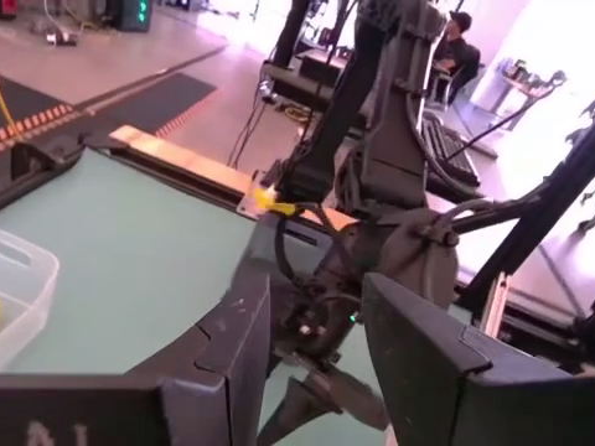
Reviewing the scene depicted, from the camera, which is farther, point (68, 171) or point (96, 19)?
point (96, 19)

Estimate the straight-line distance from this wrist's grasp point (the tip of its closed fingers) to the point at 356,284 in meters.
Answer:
0.223

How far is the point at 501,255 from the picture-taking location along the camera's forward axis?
0.650m

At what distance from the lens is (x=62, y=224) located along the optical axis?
21.01 inches

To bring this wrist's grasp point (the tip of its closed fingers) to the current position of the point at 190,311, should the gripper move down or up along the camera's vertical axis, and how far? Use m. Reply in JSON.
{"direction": "down", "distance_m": 0.091}

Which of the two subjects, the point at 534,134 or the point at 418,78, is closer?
the point at 418,78

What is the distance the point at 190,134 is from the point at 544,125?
3.537 metres

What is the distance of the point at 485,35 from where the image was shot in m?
4.411

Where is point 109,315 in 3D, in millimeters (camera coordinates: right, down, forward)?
(-217, 107, 451)

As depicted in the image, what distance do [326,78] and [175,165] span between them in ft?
1.796

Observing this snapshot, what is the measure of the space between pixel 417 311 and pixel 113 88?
332.8 centimetres

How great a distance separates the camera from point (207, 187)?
2.406 feet

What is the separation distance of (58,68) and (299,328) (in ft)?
11.009

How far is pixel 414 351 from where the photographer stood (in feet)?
0.244

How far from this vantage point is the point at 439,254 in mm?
273

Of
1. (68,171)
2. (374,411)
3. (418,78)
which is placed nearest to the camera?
(374,411)

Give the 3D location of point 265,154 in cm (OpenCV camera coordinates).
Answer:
(-23.8, -50.7, 297.1)

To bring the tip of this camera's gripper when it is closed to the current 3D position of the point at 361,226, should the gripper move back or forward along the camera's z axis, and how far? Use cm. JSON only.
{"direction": "forward", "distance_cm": 22.7}

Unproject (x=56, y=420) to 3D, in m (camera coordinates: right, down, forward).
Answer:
(-0.022, 0.018, 0.035)

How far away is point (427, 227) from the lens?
27.4cm

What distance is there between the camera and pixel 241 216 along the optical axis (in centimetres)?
69.6

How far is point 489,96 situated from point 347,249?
488.6cm

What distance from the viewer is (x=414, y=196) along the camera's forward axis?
0.349 metres

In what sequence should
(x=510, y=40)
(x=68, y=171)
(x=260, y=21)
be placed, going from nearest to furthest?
(x=68, y=171)
(x=510, y=40)
(x=260, y=21)

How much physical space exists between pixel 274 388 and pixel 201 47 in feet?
15.516

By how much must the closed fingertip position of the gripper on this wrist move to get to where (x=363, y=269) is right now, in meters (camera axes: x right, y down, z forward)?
(0.045, 0.015, 0.195)

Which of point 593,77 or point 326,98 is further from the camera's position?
point 593,77
